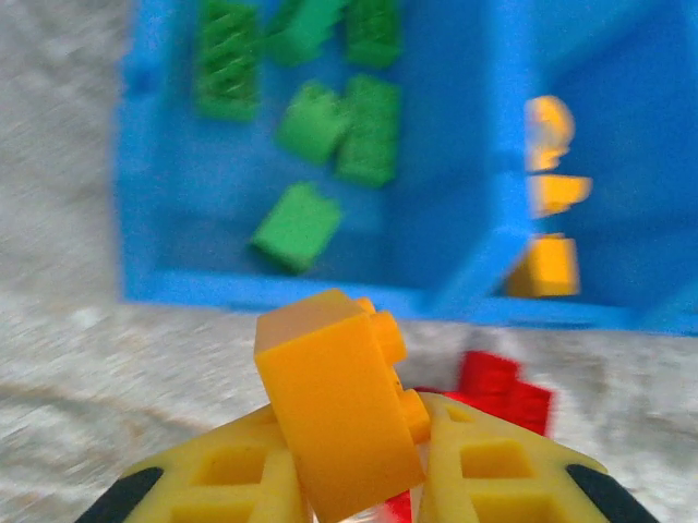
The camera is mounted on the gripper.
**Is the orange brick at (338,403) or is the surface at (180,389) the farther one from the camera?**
the surface at (180,389)

